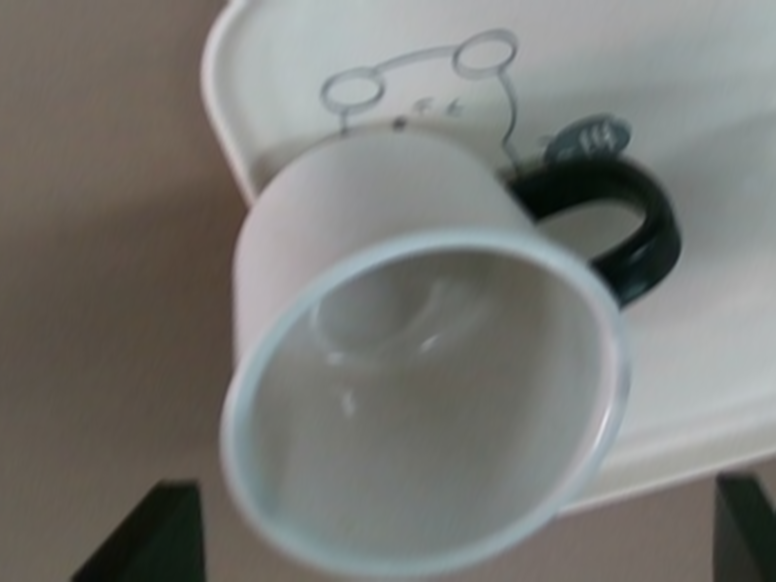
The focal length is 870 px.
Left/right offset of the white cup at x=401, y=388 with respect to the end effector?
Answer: left: 2.7 cm
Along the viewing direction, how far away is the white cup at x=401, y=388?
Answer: 27.3 cm
